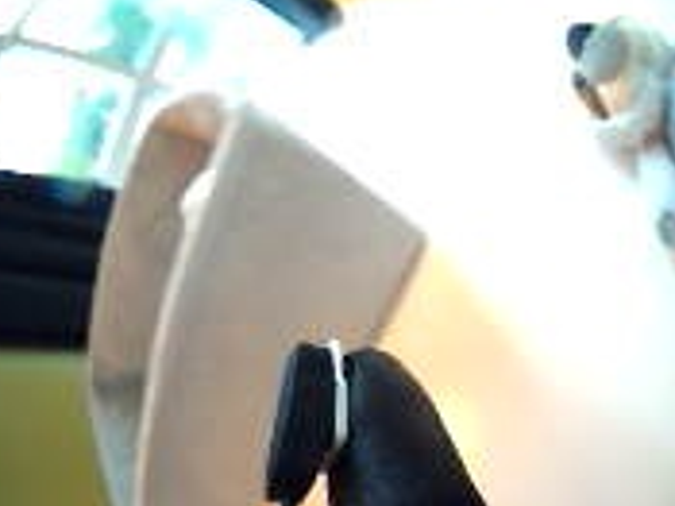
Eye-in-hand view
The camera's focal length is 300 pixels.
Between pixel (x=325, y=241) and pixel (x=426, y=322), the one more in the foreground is pixel (x=325, y=241).
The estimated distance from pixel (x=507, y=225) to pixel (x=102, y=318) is 0.431 m.
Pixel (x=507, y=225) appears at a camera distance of 0.199 m.
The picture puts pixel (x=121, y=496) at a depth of 0.186 m.
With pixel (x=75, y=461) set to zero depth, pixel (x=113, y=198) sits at 0.184 m.
